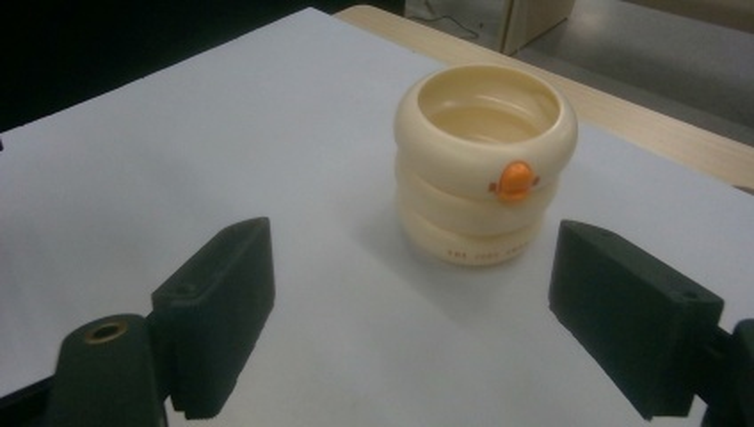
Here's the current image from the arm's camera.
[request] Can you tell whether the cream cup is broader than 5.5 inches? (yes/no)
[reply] no
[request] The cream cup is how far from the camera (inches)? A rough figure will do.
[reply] approximately 8 inches
